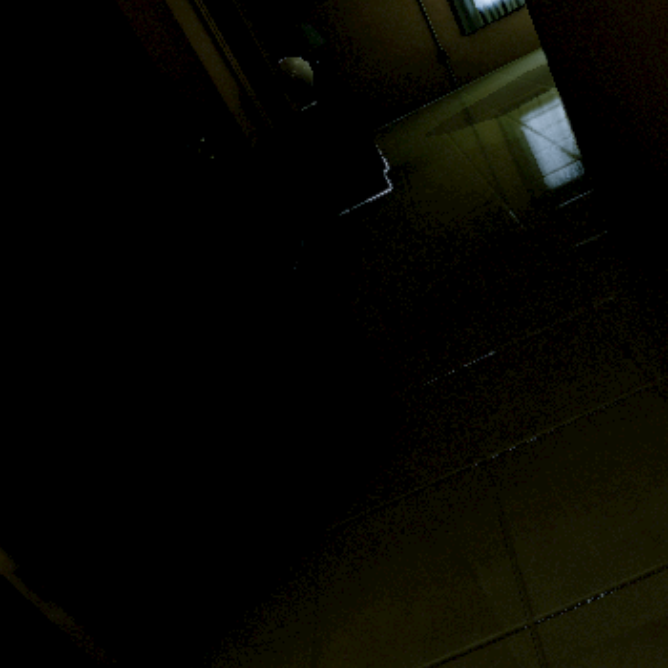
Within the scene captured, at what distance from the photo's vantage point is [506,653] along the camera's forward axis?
119cm

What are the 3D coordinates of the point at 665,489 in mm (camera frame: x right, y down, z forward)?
(730, 337, 1264)

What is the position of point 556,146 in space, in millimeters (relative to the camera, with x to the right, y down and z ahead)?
(1423, -1197, 3592)

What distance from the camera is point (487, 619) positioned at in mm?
1274

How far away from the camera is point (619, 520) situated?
1273mm

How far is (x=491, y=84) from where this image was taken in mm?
6592

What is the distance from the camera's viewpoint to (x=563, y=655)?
3.69ft

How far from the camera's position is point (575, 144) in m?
3.44

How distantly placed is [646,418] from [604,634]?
0.56 metres

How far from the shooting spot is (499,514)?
1.48 m

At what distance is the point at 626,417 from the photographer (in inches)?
58.7

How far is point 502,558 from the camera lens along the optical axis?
137 cm

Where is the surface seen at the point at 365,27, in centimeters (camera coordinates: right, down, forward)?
(44, -382, 730)
